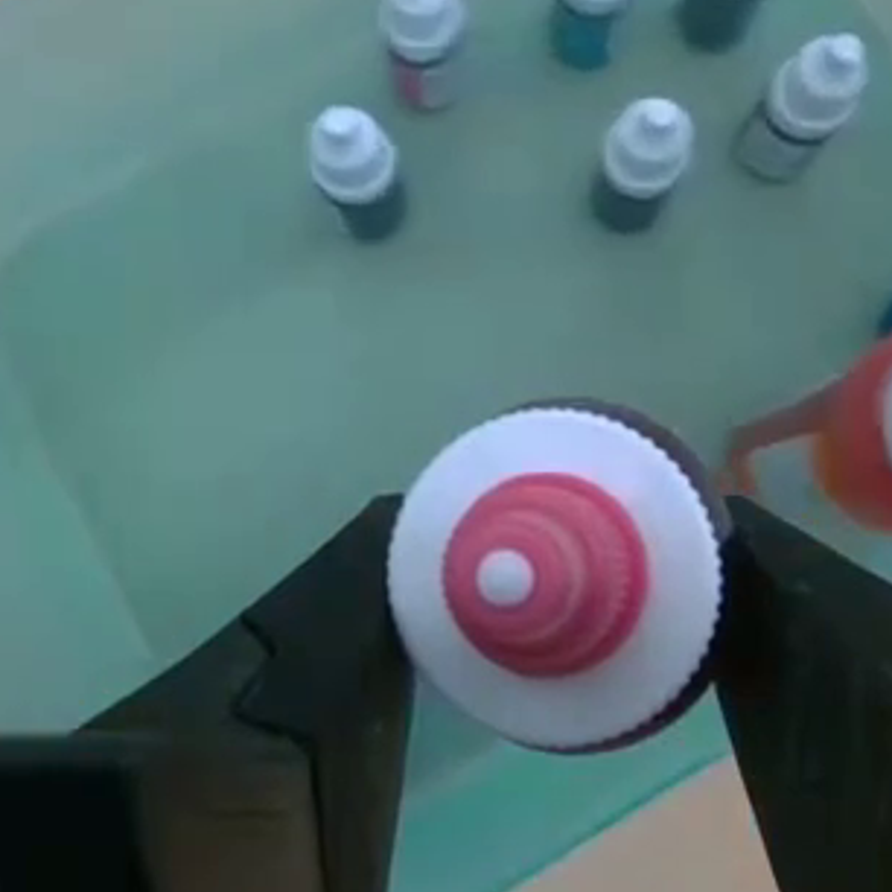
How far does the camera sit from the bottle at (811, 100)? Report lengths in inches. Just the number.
8.1
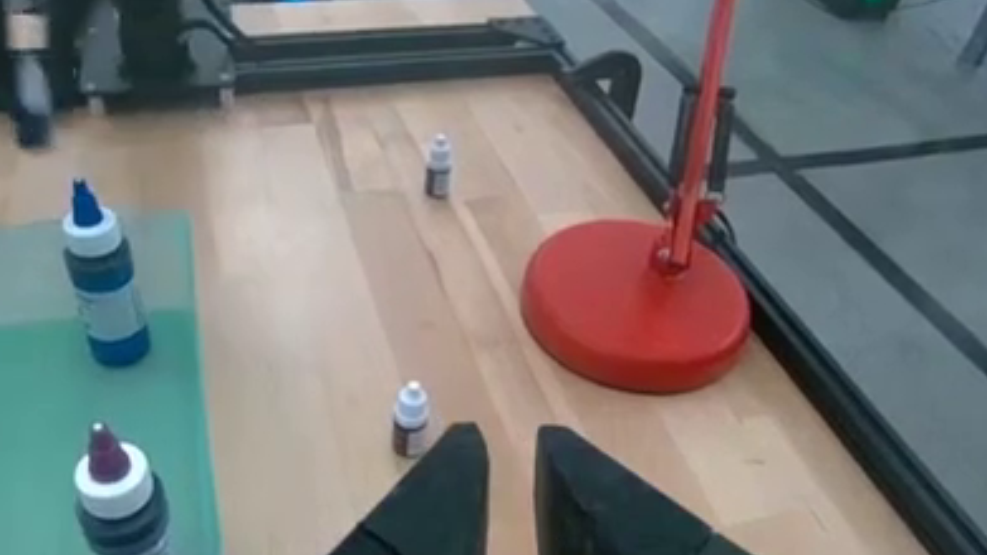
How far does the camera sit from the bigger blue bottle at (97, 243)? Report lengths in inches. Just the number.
16.7
